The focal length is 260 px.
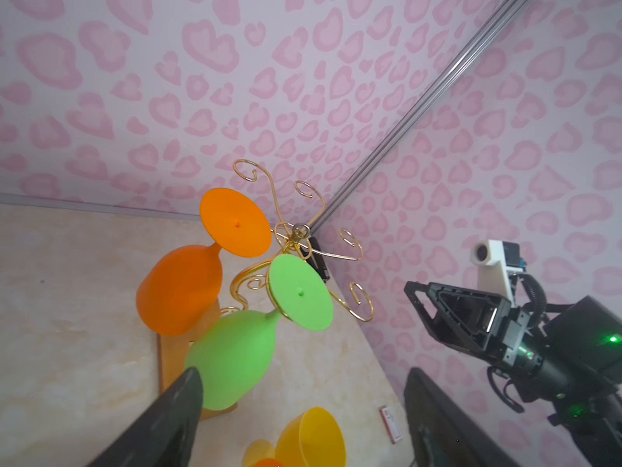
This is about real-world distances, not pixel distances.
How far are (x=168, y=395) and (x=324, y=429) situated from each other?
401 millimetres

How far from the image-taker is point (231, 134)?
59.7 centimetres

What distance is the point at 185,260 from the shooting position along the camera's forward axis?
0.910 feet

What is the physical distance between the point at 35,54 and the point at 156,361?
46.3cm

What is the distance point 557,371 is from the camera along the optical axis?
1.033 ft

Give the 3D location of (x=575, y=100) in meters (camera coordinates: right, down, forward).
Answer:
(0.605, -0.285, 0.622)

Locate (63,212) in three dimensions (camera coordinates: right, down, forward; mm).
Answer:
(-473, -38, 480)

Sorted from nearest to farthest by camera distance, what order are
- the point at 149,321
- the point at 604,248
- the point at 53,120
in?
the point at 149,321, the point at 53,120, the point at 604,248

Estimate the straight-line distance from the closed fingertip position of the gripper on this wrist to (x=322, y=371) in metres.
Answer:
0.621

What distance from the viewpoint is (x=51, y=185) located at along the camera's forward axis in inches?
18.85

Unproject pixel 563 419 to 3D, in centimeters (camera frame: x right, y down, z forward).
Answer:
(28.7, 19.8, 31.0)

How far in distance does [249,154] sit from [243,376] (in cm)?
52.0

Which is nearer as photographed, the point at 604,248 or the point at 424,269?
the point at 604,248

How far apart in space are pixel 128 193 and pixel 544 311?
0.746 m

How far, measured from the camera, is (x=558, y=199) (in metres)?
0.634

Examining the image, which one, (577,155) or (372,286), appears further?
(372,286)

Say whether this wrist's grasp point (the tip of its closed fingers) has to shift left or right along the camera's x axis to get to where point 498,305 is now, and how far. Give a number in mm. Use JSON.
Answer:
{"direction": "right", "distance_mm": 212}

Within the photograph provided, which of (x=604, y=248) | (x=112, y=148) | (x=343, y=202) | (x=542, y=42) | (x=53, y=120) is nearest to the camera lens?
(x=53, y=120)

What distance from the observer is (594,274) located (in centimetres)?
59.2

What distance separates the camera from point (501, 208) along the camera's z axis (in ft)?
2.302

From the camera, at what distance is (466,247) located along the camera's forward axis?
746 mm

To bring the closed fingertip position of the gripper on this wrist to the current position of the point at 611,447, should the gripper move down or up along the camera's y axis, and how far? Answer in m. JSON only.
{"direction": "down", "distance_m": 0.152}

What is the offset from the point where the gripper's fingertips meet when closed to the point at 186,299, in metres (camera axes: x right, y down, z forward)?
(-0.129, 0.015, 0.180)

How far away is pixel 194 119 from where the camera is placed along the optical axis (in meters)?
0.528

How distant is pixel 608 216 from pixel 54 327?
1055mm

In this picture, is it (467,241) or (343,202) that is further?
(343,202)

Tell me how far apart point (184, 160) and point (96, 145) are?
15.7cm
